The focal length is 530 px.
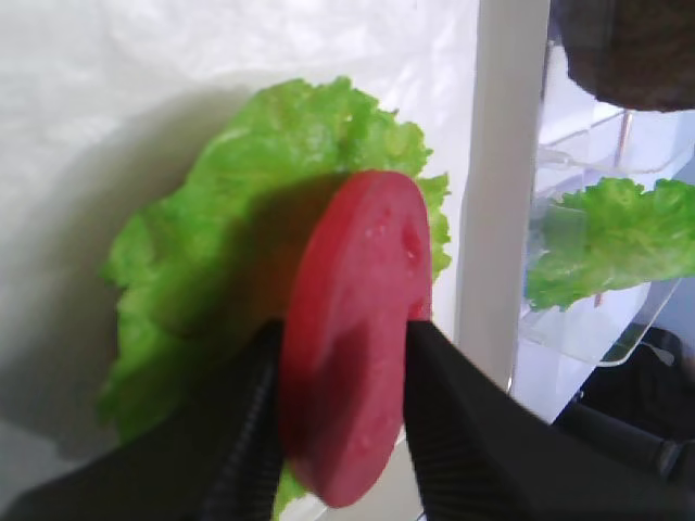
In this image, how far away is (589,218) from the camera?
282 mm

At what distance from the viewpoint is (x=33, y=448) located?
0.368ft

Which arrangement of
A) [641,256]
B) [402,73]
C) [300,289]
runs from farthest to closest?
[641,256] → [402,73] → [300,289]

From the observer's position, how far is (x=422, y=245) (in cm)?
14.4

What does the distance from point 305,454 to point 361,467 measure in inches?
1.20

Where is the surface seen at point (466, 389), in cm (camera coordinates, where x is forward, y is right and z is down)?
(8.6, 1.9, 2.5)

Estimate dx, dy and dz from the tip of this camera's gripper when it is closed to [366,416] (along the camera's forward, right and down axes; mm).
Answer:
(3, 3, 14)

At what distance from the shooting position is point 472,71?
0.20 meters

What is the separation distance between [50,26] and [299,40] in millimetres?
59

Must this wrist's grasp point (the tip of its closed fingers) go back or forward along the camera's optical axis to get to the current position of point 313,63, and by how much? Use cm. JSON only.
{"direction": "forward", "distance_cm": 2.2}

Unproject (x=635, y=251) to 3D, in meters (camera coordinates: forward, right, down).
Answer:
(0.275, 0.147, 0.008)

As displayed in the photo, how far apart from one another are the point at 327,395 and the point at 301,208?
1.72 inches

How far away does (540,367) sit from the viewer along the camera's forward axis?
36.2cm

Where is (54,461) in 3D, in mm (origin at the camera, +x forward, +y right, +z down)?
(117, -64, 49)

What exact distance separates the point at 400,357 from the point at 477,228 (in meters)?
0.11

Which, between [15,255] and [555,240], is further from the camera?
[555,240]

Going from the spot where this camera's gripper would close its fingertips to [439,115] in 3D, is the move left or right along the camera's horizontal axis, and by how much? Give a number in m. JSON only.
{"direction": "right", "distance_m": 0.032}

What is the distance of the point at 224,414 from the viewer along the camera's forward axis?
7.8 cm

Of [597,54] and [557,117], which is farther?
[557,117]

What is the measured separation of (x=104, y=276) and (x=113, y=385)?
0.02 meters

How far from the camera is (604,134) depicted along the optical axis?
360mm

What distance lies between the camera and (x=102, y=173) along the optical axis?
109 mm

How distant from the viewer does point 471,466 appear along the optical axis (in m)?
0.07

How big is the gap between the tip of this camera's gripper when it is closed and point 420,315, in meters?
0.04

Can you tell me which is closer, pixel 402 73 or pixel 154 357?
pixel 154 357

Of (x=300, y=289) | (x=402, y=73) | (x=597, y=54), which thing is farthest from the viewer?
(x=597, y=54)

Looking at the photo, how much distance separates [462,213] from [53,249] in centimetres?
16.2
